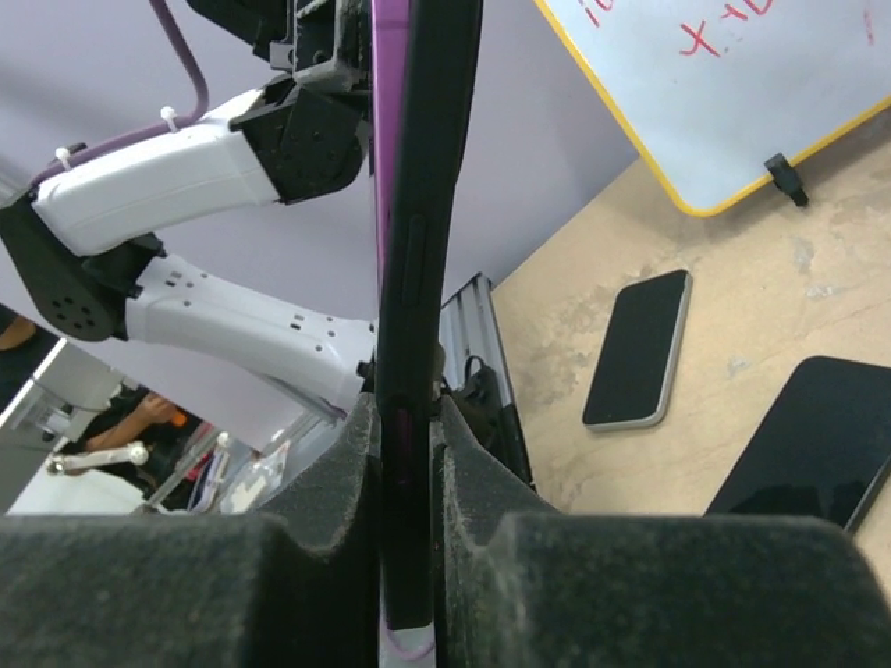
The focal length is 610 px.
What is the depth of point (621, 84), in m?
0.488
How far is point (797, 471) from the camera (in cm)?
32.8
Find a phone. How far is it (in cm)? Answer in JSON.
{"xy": [831, 437], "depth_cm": 32.5}
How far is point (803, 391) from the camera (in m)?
0.352
